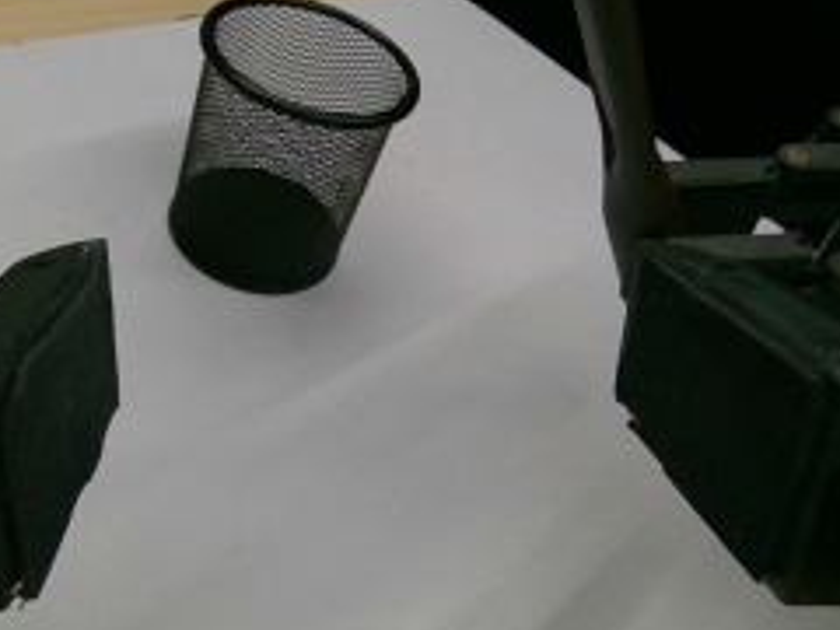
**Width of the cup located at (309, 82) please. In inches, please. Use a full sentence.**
To grasp the cup located at (309, 82), the gripper must open about 3.0 inches.

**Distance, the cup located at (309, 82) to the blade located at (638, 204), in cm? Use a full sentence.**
The distance of the cup located at (309, 82) from the blade located at (638, 204) is about 20.2 centimetres.

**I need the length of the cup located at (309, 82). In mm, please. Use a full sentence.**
The physical length of the cup located at (309, 82) comes to roughly 128 millimetres.

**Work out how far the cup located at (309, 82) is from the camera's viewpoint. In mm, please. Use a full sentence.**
Relative to the camera, the cup located at (309, 82) sits at a depth of 349 millimetres.

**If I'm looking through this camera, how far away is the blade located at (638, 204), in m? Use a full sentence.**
From the lens, the blade located at (638, 204) is about 0.180 metres away.

